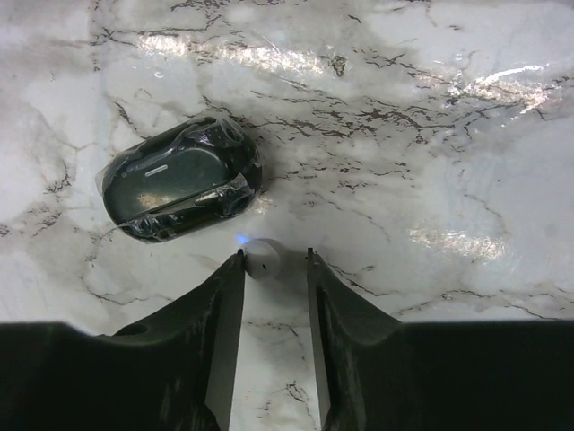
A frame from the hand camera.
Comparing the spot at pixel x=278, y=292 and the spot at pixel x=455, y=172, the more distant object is the spot at pixel x=278, y=292.
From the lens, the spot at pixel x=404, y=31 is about 120 mm away.
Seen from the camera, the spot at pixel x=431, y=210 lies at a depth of 137 mm.
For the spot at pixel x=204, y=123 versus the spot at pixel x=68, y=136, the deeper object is the spot at pixel x=68, y=136.
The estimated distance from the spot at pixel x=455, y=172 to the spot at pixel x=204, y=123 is 94 mm.
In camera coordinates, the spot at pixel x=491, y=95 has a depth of 121 mm.
